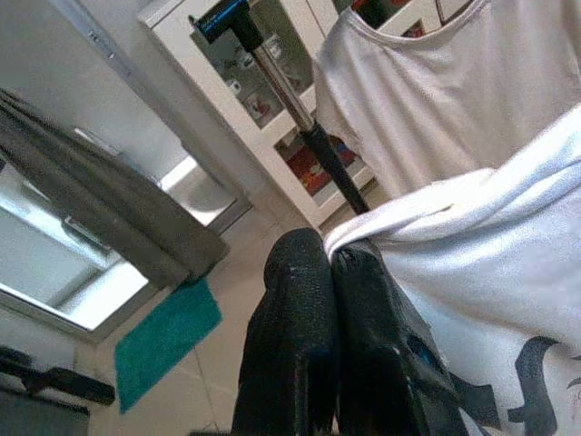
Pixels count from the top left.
Weighing pixel (103, 193) against pixel (364, 108) for camera distance, the nearer is pixel (364, 108).
The estimated depth of pixel (376, 238) from the camera is 3.3 in.
The photo places pixel (58, 190) at a depth of 45.7 in.
